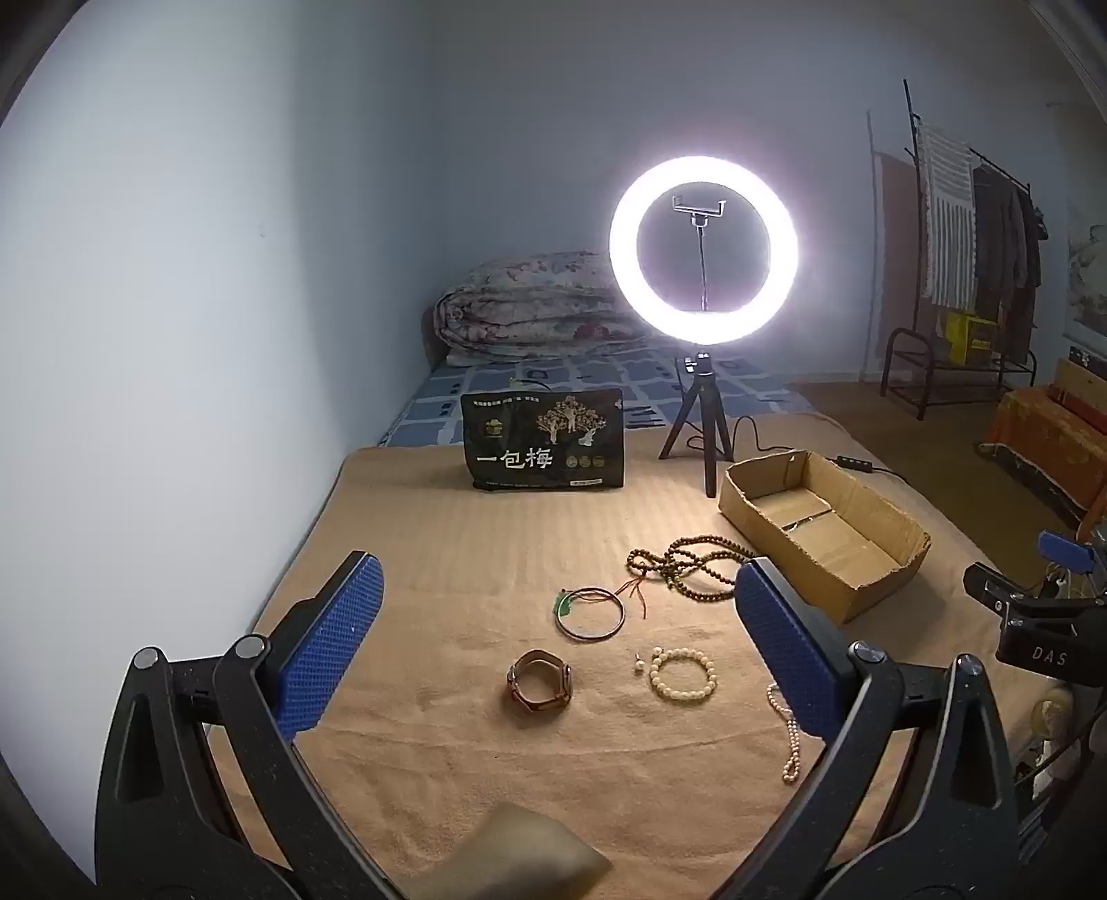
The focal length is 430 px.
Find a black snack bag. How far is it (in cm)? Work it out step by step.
Pixel: (524, 439)
Endpoints: (463, 441), (623, 437)
Size in pixels = √((623 - 463)² + (441 - 437)²) = 160 px
True size ≈ 23.4 cm
Depth = focal length · true size / size in pixels = 430 · 23.4 / 160 = 62.9 cm
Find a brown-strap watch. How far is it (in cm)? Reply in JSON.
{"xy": [536, 658], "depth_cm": 35.0}
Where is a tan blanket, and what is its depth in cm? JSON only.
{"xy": [421, 742], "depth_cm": 27.7}
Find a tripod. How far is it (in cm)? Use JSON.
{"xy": [712, 420], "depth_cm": 59.4}
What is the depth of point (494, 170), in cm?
145.8
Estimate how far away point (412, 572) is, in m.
0.47
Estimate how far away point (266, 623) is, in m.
0.38
